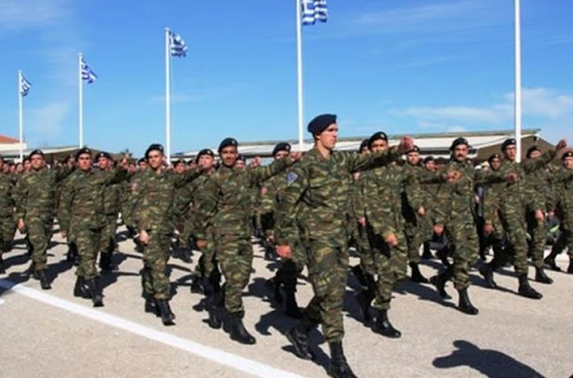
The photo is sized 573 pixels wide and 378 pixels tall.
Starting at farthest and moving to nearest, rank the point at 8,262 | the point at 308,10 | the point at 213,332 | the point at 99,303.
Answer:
1. the point at 308,10
2. the point at 8,262
3. the point at 99,303
4. the point at 213,332

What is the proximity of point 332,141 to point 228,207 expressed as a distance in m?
1.71

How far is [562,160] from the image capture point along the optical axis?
10296 mm

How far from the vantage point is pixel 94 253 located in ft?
25.8

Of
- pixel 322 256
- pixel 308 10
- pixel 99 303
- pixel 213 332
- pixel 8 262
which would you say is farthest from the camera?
pixel 308 10

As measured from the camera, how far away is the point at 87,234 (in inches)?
308

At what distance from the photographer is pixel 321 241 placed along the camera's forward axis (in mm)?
4994

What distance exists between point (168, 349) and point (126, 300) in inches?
99.9

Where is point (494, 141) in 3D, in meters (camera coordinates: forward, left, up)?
(24.25, -8.56, 1.93)

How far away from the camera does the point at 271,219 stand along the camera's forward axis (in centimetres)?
768

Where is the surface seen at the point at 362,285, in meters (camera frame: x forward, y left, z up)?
(7.95, -1.03, -1.29)

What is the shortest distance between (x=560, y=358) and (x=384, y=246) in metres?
1.97

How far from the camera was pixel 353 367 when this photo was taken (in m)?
5.04

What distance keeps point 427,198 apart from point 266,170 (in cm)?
417

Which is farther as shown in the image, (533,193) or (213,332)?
(533,193)

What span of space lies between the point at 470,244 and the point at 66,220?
20.7ft

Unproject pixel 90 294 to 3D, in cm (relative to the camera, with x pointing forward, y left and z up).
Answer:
(809, 262, -142)

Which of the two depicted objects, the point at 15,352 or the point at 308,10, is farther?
the point at 308,10

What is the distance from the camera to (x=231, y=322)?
6.12 m

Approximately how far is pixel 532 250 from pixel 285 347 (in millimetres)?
4790

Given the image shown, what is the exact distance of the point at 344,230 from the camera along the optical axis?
16.7 feet

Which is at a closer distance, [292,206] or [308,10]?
[292,206]

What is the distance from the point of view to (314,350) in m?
5.56
